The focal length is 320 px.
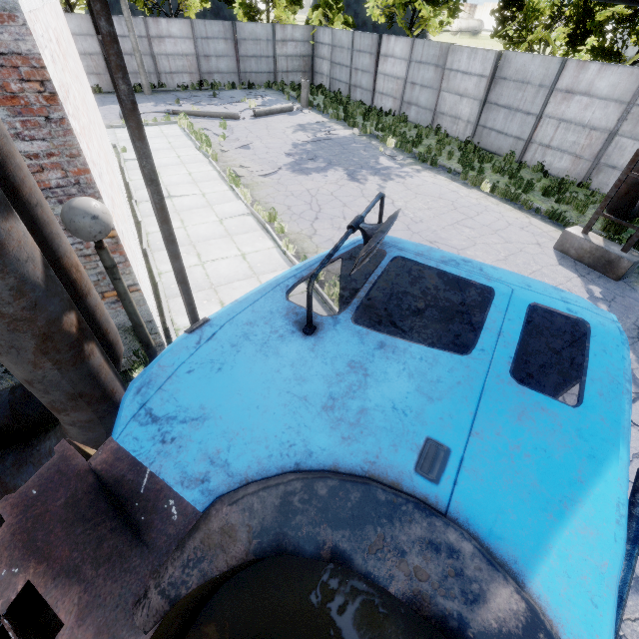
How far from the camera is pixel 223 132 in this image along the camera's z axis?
14.6m

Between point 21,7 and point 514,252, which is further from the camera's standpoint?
point 514,252

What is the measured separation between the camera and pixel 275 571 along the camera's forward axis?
5.24 feet

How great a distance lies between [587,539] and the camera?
1259 millimetres

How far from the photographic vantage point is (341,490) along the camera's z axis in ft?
4.38

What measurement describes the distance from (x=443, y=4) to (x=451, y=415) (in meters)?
26.8

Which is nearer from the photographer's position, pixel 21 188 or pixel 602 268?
pixel 21 188

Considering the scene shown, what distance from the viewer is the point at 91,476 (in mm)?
1464

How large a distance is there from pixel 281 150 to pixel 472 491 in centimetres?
1549

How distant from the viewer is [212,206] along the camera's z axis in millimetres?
9938

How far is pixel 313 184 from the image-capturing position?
11.6 meters

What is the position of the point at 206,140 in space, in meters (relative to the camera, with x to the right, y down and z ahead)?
(-4.69, -7.41, 13.21)

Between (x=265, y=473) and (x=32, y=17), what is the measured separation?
466cm

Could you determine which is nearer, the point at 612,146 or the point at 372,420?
the point at 372,420

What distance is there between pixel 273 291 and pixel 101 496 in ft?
4.50

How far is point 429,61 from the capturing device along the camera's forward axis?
16.9 meters

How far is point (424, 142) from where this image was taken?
1631 centimetres

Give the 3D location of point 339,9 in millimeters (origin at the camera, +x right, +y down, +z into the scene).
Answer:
(1560, -23621, 24344)

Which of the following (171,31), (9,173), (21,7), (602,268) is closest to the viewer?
(9,173)

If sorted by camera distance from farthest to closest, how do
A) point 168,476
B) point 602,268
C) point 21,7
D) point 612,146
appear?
point 612,146 → point 602,268 → point 21,7 → point 168,476

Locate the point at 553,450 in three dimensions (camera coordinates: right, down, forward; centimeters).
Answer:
(106, 60, 145)

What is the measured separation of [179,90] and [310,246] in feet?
73.4

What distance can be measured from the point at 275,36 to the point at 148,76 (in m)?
9.68
